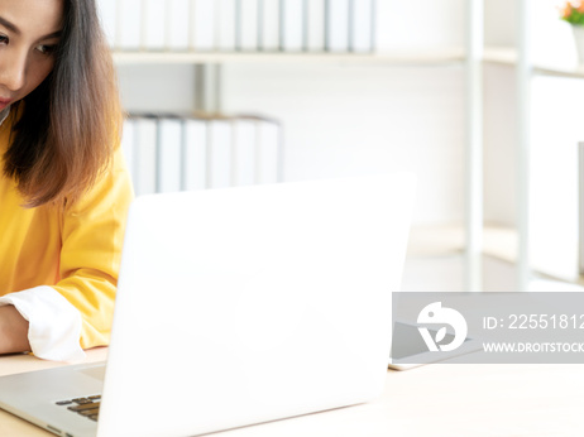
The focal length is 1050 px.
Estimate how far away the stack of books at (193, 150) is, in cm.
252.1
